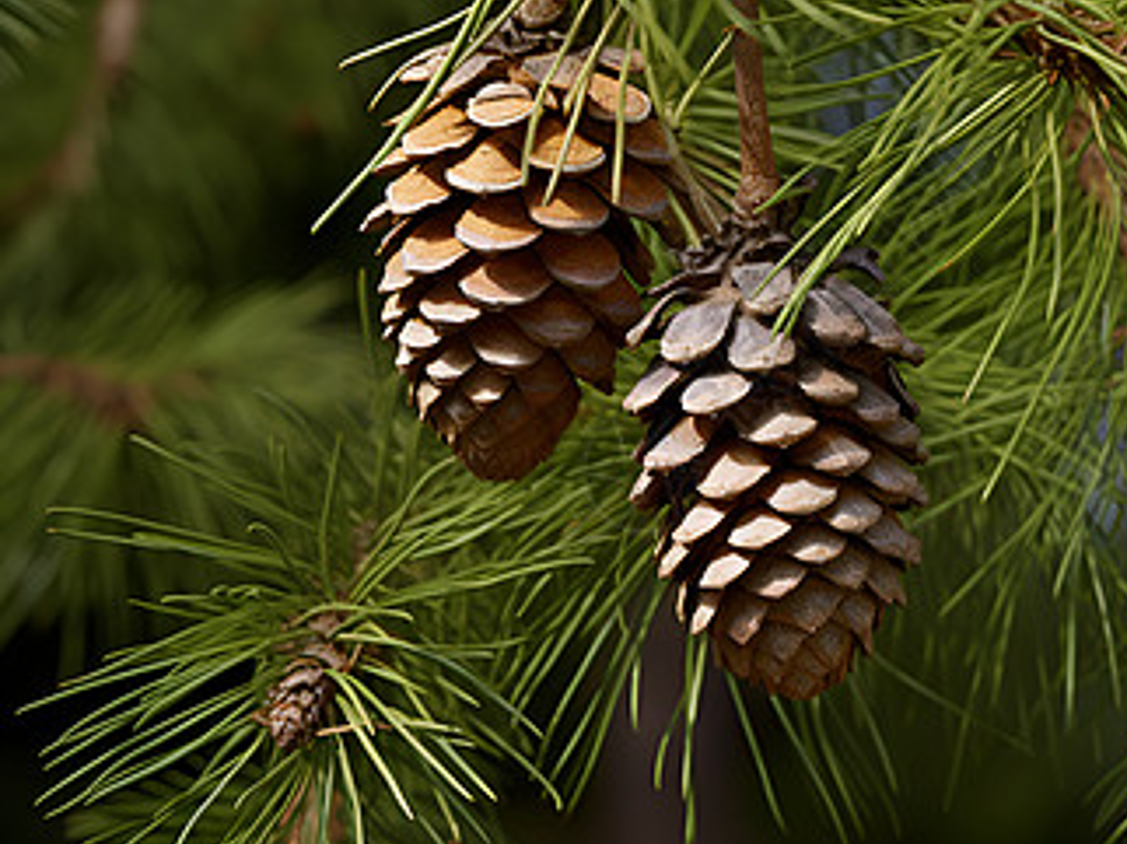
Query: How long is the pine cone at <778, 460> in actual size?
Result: ~3.0 in
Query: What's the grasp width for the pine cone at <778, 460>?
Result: ~1.9 in
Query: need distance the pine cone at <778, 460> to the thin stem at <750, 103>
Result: ~2.4 in
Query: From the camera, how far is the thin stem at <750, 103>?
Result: ~15.9 in
